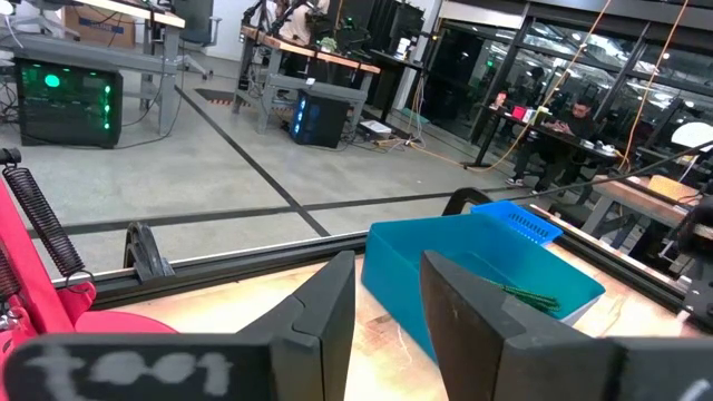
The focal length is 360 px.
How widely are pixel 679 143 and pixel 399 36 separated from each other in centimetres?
251.2

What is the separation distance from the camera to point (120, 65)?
225.2 centimetres

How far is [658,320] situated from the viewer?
1.812ft

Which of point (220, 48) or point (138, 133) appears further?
point (220, 48)

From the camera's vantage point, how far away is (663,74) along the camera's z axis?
3454 mm

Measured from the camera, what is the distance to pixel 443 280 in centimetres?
8.4

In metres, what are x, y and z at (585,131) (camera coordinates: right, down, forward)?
(2.145, -0.685, 3.386)

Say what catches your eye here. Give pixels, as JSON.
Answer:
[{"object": "green pen", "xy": [524, 295]}]

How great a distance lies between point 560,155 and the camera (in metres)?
3.500

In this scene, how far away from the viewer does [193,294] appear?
1.051ft

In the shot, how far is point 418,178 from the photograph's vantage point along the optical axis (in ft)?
11.188

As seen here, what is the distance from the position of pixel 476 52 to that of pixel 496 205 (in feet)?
14.974

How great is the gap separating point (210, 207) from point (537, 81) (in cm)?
383.3

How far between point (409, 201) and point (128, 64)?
2.148 m

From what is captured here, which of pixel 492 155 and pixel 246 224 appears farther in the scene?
pixel 492 155

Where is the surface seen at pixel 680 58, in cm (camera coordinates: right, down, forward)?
(303.9, -138.0, 337.8)

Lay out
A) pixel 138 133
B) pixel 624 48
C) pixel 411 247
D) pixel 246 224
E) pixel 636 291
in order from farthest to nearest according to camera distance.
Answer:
pixel 624 48 > pixel 138 133 > pixel 246 224 > pixel 636 291 > pixel 411 247

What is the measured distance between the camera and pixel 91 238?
148.7 centimetres
